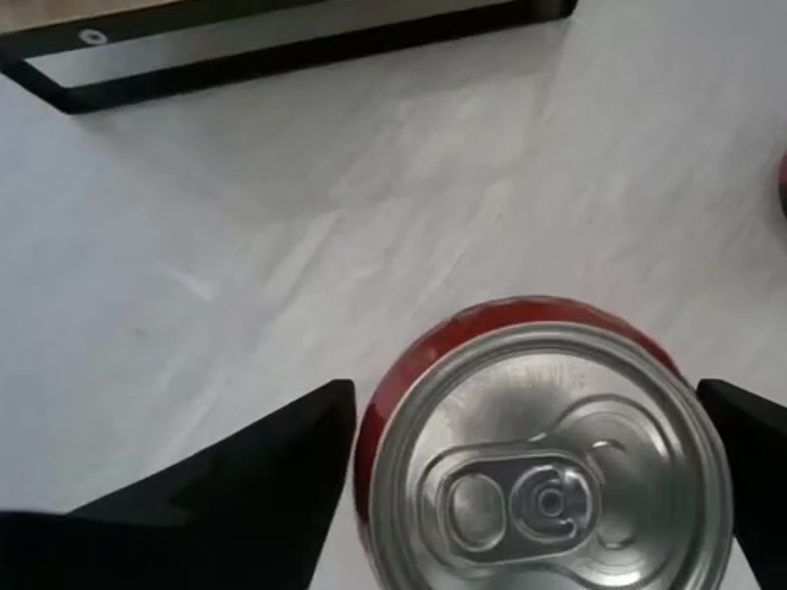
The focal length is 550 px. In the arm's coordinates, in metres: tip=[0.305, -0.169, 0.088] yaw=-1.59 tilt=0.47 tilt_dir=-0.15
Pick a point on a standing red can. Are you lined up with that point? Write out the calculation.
Standing red can: pixel (541, 462)
Where the gripper would land: (519, 401)
Offset right in the image ≈ -0.002 m
Offset up in the image ≈ -0.006 m
Image right, in the arm's axes = (cos(yaw), sin(yaw)) = (cos(-1.59), sin(-1.59)) = (-0.019, -1.000)
Image up, in the arm's axes = (-sin(yaw), cos(yaw)) = (1.000, -0.019)
Move = offset right * image right + offset up * image up = -0.002 * (-0.019, -1.000) + (-0.006) * (1.000, -0.019) = (-0.006, 0.002) m
Target = tip + move = (0.305, -0.169) + (-0.006, 0.002) = (0.299, -0.167) m
Distance to move = sqrt((-0.006)^2 + 0.002^2) = 0.006 m
Lined up (within 0.02 m)? 0.006 < 0.02, so yes
